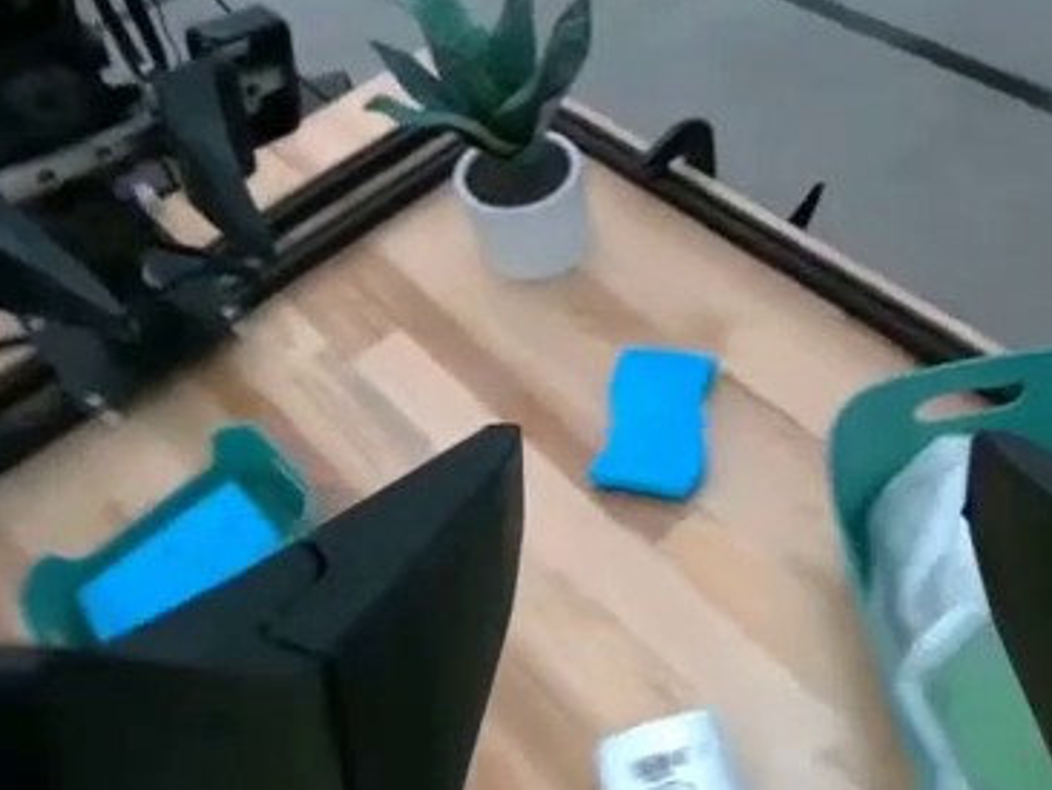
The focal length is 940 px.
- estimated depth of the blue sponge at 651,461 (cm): 59
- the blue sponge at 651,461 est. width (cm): 6
